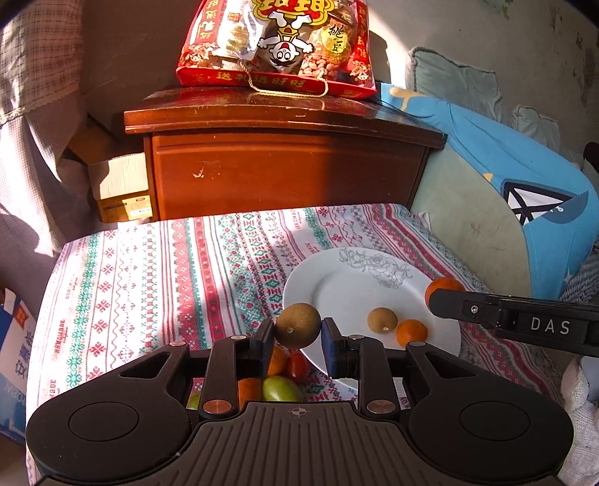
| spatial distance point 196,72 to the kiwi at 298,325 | 513 mm |
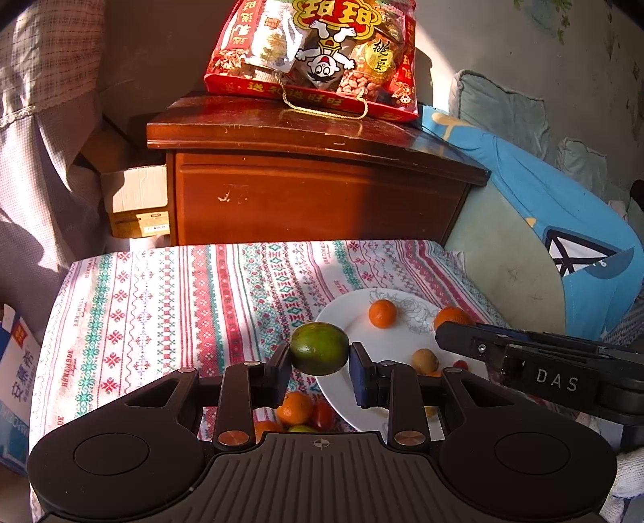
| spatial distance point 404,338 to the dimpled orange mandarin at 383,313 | 41 mm |
